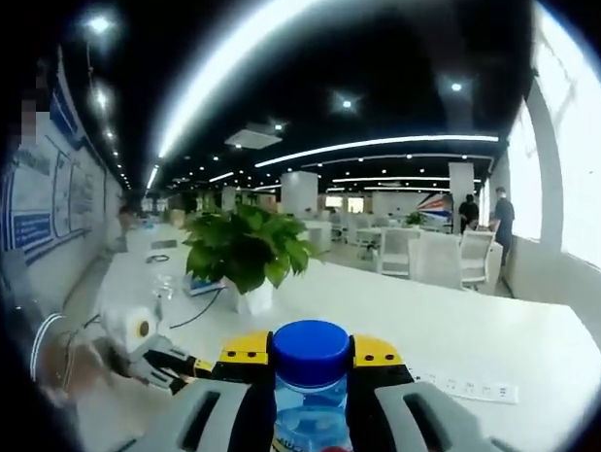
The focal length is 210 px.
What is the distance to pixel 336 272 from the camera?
1.005 m

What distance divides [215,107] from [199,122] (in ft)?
1.960

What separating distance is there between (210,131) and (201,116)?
0.576m

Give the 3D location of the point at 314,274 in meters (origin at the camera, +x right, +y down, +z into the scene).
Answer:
(0.065, 0.234, 0.971)

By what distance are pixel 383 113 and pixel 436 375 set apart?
3.439m

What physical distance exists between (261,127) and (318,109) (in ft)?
3.992

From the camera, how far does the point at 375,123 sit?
10.213 feet

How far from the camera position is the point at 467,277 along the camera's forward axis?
1445mm

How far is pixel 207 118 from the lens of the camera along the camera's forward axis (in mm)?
2977

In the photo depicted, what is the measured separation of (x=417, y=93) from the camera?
2.068m

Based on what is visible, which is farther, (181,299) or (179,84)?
(179,84)

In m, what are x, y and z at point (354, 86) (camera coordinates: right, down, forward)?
(0.693, -1.890, 2.224)

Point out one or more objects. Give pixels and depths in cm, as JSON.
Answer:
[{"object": "blue cap", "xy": [311, 349], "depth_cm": 8.1}]

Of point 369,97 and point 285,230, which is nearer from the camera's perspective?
point 285,230

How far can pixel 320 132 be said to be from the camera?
3654 millimetres

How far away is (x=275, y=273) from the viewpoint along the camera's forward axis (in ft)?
1.513

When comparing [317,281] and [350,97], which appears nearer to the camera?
[317,281]

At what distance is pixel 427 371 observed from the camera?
0.273 meters
